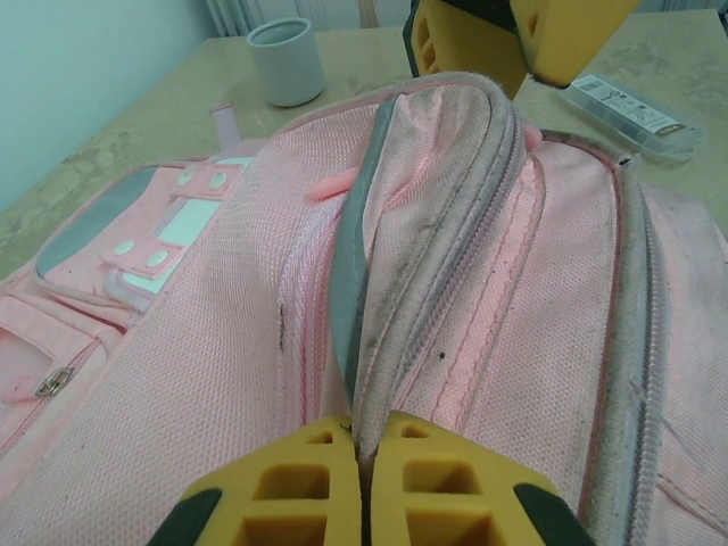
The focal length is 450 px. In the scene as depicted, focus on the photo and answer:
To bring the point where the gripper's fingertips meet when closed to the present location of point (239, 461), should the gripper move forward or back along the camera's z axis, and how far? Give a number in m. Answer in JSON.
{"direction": "back", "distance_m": 0.022}

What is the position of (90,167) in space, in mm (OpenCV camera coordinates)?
(-314, -123, 515)

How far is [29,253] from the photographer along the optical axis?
0.420m

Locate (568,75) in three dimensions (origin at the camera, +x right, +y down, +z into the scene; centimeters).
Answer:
(6.0, -5.7, 12.8)

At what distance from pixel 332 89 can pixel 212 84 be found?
193mm

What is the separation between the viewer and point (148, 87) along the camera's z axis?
2.339 feet

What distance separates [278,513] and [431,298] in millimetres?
51

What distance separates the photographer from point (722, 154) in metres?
0.344

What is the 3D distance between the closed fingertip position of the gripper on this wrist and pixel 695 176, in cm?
36.4

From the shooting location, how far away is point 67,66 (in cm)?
58.6

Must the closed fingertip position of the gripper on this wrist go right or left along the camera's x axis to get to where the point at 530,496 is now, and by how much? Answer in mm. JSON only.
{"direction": "right", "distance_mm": 21}

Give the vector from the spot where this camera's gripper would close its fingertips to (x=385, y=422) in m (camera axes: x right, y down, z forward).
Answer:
(0.003, -0.007, -0.012)

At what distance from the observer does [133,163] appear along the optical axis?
50.2 centimetres

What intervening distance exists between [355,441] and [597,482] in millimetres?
52

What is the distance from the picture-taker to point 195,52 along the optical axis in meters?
0.718

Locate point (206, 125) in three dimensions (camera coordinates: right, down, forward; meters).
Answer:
(-0.184, -0.176, 0.532)

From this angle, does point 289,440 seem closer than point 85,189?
Yes

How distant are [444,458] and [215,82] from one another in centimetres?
65.7

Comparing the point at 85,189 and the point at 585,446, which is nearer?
the point at 585,446

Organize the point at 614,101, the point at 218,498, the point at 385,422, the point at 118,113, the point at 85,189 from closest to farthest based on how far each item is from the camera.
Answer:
the point at 218,498 → the point at 385,422 → the point at 614,101 → the point at 85,189 → the point at 118,113

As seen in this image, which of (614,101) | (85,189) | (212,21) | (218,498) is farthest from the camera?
(212,21)

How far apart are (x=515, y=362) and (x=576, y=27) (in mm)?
93

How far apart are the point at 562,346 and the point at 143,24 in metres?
0.813

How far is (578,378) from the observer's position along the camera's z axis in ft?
0.329

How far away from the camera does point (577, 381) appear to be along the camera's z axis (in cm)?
10.0

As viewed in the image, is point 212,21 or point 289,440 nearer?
point 289,440

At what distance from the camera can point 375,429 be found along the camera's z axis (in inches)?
3.10
